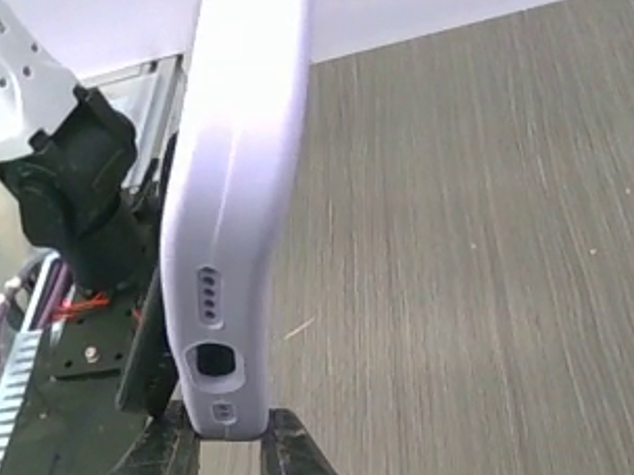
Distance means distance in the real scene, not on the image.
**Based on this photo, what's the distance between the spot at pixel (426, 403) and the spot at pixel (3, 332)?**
Around 13.4 inches

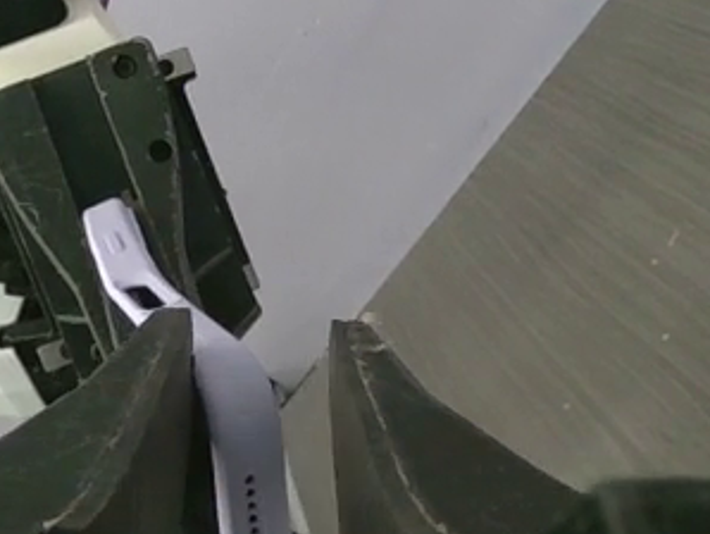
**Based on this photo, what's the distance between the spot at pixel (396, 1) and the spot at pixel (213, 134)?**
Around 7.6 inches

